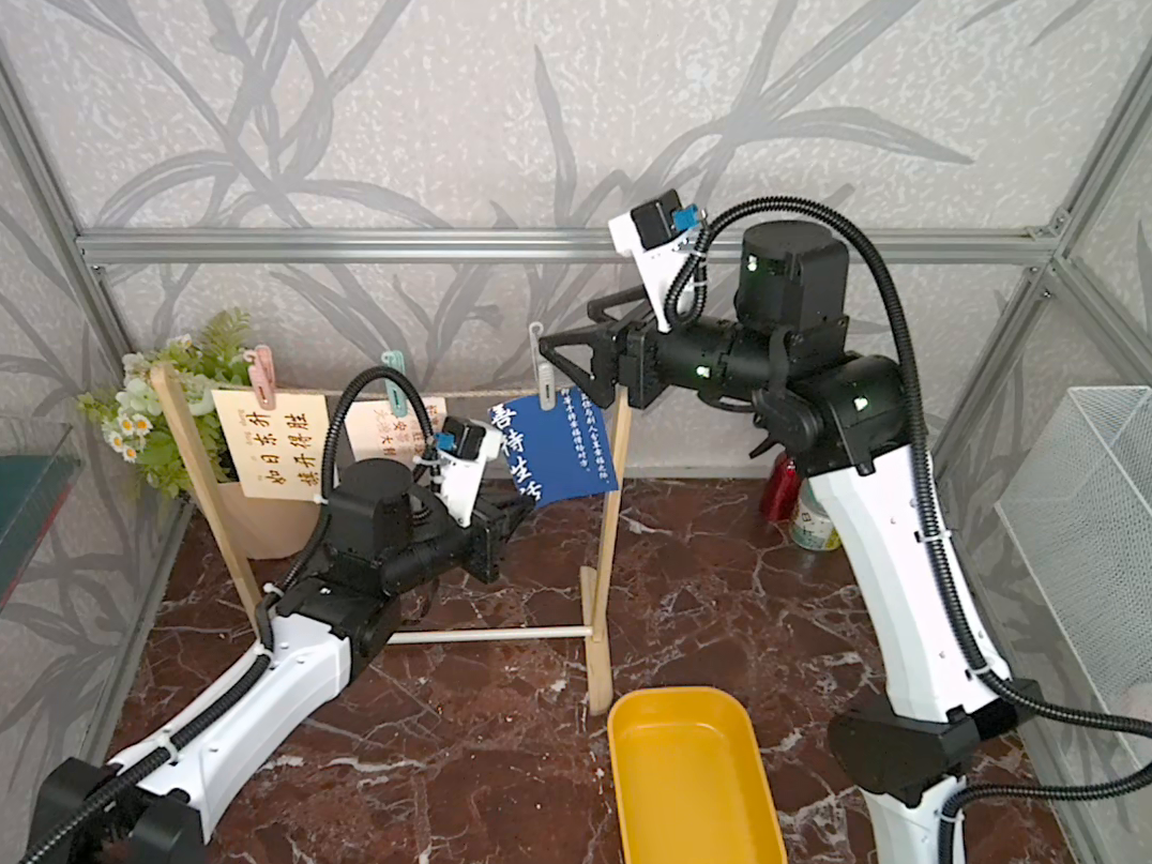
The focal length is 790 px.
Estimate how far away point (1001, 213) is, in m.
0.951
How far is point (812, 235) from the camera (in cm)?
52.0
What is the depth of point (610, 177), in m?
0.919
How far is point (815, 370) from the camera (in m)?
0.546
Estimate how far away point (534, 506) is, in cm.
79.3
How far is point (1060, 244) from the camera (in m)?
0.946
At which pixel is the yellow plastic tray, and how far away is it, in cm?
(693, 746), 94.5 cm
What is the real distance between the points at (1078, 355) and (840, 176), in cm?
37.1
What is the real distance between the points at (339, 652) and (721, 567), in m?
0.682
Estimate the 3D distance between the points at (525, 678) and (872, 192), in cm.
72.1
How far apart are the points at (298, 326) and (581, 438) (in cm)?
52.3
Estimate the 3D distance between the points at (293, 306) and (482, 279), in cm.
25.4
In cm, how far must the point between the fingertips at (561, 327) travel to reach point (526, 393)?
6.5
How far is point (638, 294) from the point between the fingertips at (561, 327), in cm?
6.9
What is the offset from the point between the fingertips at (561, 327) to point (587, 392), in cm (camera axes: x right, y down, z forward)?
1.8, 6.4, -4.5
